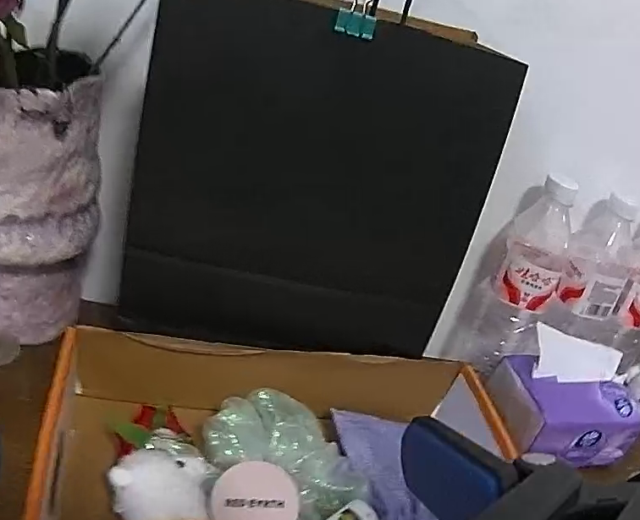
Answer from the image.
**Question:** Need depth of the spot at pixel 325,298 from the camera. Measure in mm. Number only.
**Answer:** 481

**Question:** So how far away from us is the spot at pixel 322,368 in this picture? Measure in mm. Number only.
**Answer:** 496

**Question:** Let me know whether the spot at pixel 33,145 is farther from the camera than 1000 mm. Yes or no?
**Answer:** No

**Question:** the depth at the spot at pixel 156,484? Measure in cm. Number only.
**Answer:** 36

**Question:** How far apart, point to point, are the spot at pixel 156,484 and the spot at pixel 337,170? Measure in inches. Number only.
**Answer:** 9

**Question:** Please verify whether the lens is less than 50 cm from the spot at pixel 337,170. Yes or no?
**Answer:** Yes

